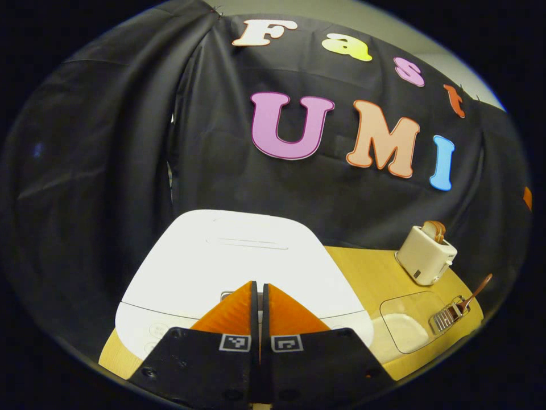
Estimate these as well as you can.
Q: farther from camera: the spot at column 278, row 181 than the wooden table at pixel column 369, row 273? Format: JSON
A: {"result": true}
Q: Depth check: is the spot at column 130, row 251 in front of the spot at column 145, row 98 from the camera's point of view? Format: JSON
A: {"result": false}
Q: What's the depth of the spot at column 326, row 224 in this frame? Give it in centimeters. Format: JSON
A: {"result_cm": 74.3}
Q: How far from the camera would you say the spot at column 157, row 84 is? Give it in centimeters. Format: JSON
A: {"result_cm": 39.4}
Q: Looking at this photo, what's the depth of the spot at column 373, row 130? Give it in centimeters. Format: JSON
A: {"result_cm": 57.6}
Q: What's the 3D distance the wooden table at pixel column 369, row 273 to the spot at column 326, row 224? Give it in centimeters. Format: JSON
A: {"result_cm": 30.9}
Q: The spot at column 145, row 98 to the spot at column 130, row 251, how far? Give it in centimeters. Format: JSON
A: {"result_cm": 61.1}
